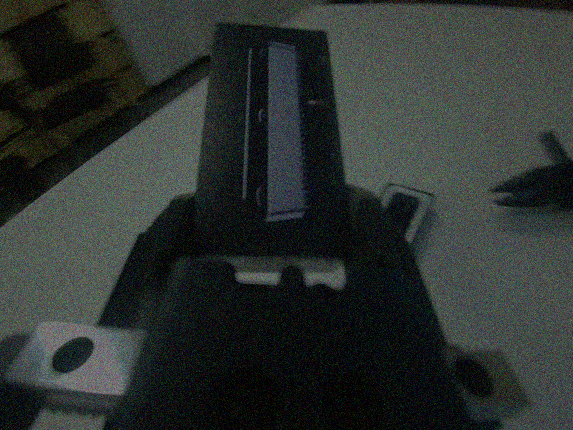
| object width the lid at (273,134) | 54 millimetres |
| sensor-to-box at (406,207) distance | 268 millimetres |
